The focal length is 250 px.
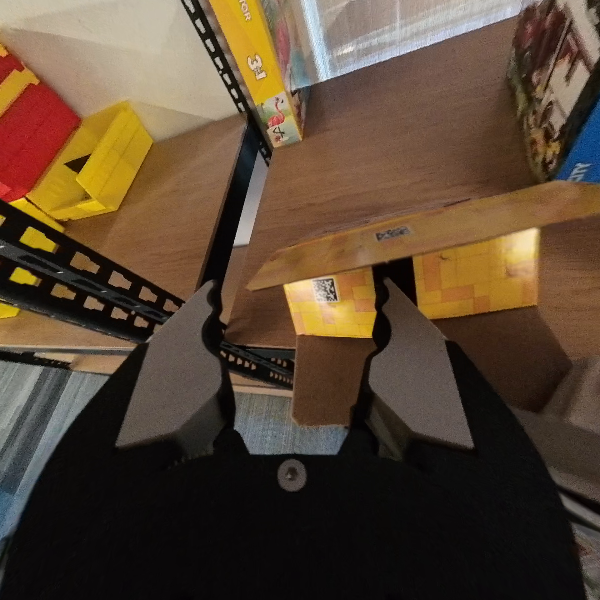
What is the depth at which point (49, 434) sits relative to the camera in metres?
2.018

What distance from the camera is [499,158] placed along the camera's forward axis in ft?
1.094

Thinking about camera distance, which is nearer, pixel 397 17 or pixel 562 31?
pixel 562 31

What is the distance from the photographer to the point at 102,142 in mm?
602

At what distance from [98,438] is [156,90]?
857 millimetres

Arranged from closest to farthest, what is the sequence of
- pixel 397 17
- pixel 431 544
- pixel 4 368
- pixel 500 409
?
pixel 431 544 → pixel 500 409 → pixel 397 17 → pixel 4 368

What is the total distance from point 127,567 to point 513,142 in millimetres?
499

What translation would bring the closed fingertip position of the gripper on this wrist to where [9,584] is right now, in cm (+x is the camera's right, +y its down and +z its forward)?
(-4.7, 6.1, -11.2)

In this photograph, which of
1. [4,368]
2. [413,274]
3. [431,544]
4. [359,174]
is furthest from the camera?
[4,368]

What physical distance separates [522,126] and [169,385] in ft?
1.584

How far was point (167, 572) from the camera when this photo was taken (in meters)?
0.039

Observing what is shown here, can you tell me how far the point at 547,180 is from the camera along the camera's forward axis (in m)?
0.271

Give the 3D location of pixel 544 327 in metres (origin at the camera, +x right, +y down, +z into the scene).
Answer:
(0.122, 0.013, 0.125)

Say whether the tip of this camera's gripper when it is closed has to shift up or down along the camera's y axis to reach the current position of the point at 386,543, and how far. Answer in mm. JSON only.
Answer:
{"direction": "down", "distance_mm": 55}

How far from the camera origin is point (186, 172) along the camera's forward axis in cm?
60.5

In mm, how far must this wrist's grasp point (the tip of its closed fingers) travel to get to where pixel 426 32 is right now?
630

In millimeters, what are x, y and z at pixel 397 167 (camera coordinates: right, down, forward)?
(150, -203, 387)

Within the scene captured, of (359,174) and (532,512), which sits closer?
(532,512)

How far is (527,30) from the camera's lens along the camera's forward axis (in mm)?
303

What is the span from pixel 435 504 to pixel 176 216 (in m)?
0.614

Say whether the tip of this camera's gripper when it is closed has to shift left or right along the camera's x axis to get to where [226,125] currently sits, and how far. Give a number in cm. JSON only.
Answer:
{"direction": "left", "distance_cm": 18.6}

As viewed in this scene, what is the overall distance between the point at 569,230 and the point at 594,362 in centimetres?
25.6

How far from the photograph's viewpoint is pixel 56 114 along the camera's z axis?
2.134 ft

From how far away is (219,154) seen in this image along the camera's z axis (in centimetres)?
58.6

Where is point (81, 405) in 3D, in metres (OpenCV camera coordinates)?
(-1.765, 0.854, 2.032)

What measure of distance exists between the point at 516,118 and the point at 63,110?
1.008 metres

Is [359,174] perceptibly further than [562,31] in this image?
Yes
